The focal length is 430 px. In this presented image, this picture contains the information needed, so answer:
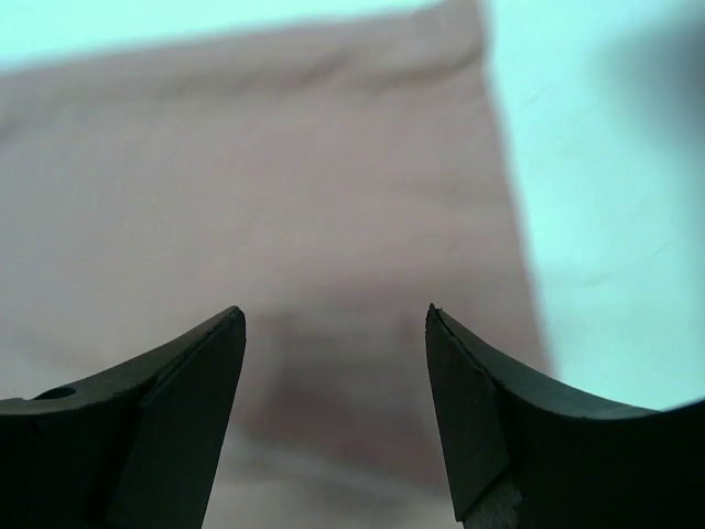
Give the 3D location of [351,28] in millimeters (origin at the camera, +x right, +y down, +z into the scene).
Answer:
(0, -113, 199)

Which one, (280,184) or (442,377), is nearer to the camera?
(442,377)

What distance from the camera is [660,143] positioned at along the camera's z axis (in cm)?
20.3

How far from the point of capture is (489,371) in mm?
90

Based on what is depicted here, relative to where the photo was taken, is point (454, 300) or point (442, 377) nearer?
point (442, 377)

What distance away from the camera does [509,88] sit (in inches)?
7.92

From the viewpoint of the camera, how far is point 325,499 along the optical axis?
0.19 metres

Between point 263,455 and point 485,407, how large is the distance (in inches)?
5.19

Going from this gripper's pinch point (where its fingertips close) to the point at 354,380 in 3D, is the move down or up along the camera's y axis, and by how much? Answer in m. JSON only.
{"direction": "down", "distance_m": 0.032}

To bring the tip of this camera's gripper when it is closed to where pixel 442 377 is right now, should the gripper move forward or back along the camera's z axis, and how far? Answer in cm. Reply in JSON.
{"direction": "back", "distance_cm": 2.5}

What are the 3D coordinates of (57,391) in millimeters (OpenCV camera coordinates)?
(-54, 22, 78)

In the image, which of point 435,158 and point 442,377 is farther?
point 435,158

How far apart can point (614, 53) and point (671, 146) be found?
5.2 cm

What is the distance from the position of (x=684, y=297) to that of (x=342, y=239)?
163mm

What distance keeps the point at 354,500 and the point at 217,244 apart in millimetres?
128

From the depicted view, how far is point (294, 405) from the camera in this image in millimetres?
189

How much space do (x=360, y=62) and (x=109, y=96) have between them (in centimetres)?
11.5

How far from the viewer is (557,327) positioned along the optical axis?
19.7 centimetres

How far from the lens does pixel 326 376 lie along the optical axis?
190 millimetres

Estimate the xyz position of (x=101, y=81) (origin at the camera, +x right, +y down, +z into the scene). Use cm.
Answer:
(-11.3, -8.6, 19.2)

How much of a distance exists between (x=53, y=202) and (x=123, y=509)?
163mm

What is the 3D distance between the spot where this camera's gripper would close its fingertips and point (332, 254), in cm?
5.0

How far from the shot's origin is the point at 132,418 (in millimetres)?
75

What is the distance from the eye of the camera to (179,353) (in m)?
0.10

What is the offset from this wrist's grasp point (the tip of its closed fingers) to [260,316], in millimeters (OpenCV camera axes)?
(-34, 4, 41)
